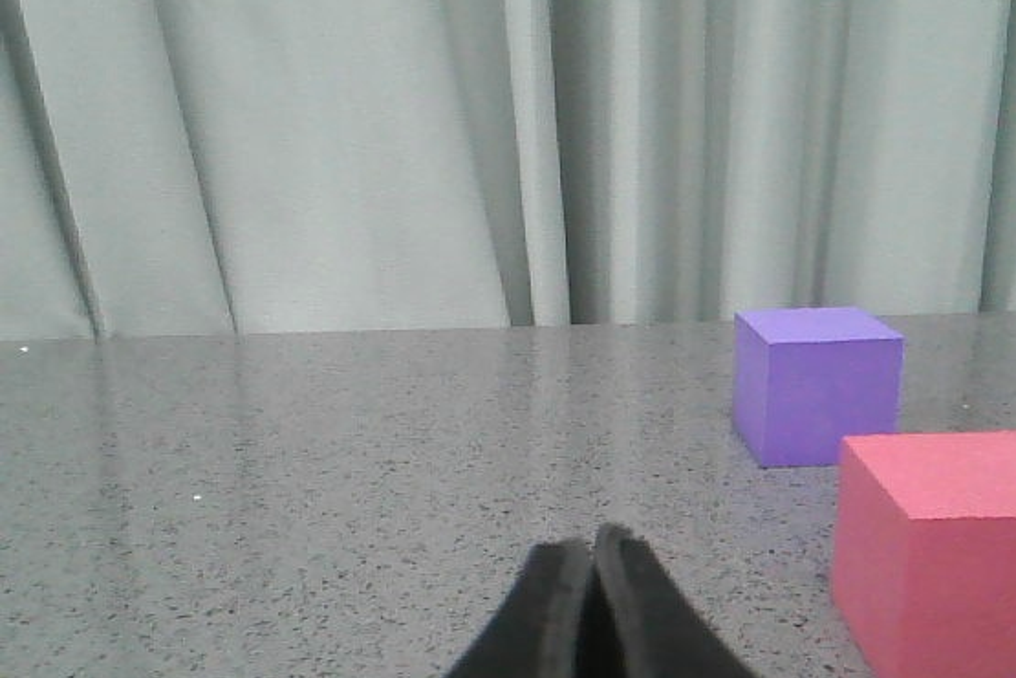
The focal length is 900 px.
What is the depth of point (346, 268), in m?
0.648
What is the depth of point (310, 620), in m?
0.300
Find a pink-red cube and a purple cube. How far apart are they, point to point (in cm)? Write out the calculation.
Pink-red cube: pixel (978, 578), depth ~ 24.0 cm
Purple cube: pixel (815, 367), depth ~ 39.5 cm
Difference across the image ~ 6.0 cm
Depth difference = 39.5 - 24.0 = 15.5 cm
Total distance = sqrt(difference across the image**2 + depth difference**2) = sqrt(6.0**2 + 15.5**2) = 16.6 cm
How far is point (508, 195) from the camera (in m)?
0.652
